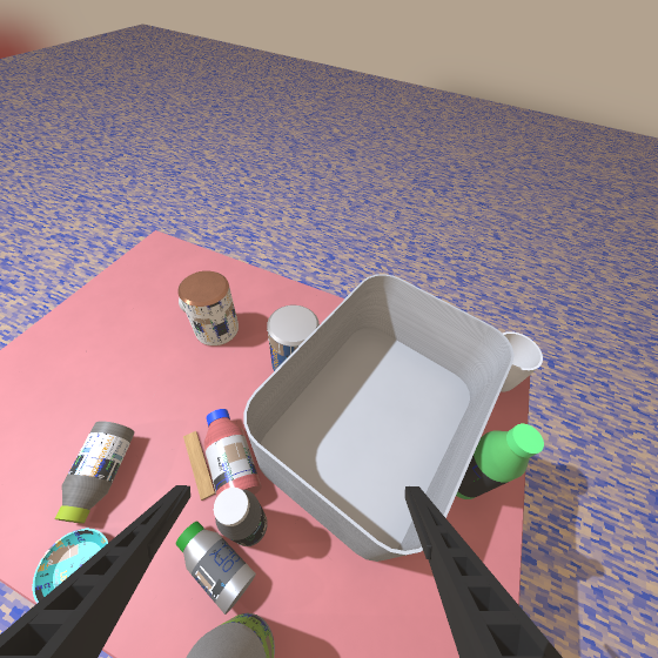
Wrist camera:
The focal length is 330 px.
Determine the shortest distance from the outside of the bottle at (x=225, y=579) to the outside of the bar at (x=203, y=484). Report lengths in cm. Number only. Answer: 2.9
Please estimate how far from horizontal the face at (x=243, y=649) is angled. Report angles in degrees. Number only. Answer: 60
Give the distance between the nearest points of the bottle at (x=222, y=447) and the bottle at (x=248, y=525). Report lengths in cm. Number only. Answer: 0.8
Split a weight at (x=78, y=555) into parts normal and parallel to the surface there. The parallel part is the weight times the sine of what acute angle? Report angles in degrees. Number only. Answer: 0
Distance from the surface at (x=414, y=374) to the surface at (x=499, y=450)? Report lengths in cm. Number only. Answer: 21.6
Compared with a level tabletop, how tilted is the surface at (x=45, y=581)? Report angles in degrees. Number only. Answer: 48
